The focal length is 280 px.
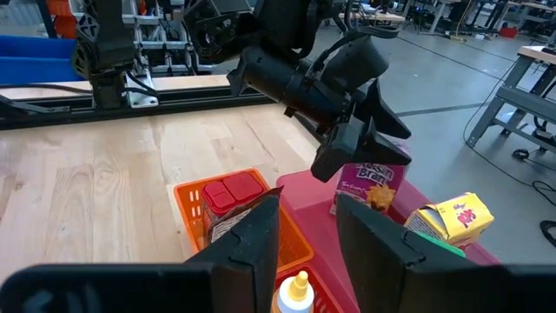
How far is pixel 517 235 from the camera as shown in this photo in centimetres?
162.4

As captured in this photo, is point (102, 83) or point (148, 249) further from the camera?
point (102, 83)

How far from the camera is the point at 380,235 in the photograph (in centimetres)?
7.2

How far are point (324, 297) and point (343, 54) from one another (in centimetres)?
23.4

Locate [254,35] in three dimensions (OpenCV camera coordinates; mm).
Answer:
(-24, -121, 276)

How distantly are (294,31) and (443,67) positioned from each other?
15.980 ft

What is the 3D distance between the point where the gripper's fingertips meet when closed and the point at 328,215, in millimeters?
317

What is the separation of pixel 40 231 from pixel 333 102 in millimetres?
371

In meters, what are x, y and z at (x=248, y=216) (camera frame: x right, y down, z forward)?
(-0.009, 0.018, 0.084)

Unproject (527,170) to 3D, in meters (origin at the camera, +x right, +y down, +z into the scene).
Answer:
(1.986, 0.106, 2.214)

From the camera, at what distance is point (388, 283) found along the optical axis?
0.215 ft

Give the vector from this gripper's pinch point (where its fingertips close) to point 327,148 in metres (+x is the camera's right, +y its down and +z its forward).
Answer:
(0.033, -0.027, 0.140)

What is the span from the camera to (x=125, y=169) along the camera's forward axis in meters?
0.432

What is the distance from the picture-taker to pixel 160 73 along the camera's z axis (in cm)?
203.8

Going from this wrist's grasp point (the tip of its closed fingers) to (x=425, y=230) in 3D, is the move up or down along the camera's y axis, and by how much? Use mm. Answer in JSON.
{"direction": "down", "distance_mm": 50}

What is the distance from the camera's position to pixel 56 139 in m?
0.464

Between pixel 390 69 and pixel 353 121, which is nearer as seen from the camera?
pixel 353 121

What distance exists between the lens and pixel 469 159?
2227 millimetres

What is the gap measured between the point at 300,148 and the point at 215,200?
0.276m

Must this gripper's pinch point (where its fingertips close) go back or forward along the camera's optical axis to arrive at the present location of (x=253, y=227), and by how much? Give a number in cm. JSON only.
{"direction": "back", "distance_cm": 3.3}

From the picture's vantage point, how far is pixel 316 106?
293 millimetres

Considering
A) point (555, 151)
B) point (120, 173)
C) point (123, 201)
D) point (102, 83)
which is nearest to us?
point (123, 201)

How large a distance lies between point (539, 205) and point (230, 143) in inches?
91.56

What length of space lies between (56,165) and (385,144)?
463mm

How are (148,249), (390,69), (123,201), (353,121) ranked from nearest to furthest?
(353,121)
(148,249)
(123,201)
(390,69)

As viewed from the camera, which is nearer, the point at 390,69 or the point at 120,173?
the point at 120,173

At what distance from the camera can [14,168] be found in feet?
1.318
